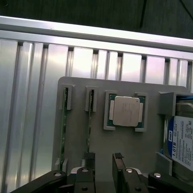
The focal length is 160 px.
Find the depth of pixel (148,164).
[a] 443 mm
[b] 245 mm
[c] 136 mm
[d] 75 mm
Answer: b
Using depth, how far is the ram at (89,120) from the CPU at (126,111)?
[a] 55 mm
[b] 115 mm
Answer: a
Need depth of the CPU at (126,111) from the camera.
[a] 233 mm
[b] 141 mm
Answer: a
